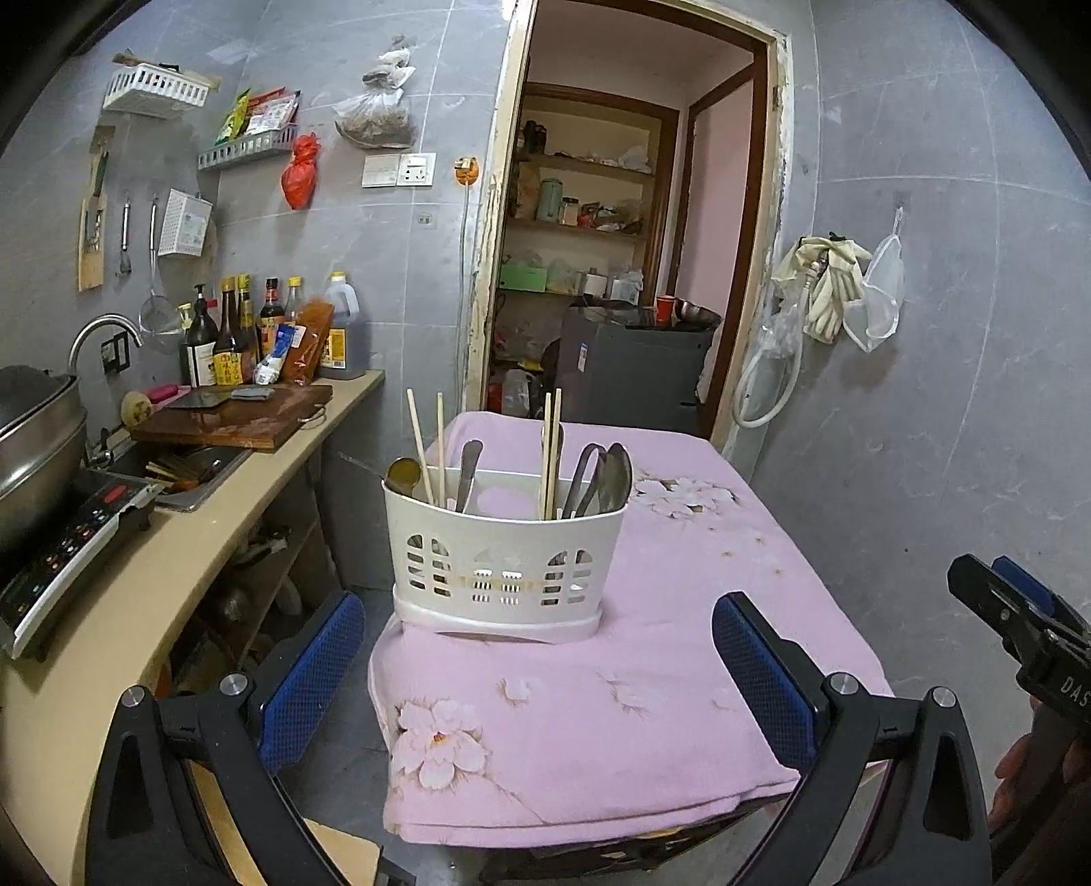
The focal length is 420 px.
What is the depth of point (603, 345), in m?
1.335
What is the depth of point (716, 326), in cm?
136.6
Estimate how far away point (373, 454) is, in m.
1.076
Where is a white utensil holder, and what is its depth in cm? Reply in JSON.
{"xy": [524, 579], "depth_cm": 31.1}
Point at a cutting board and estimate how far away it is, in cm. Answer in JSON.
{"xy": [236, 422], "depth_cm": 56.9}
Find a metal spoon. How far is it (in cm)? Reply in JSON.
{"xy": [471, 450], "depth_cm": 34.0}
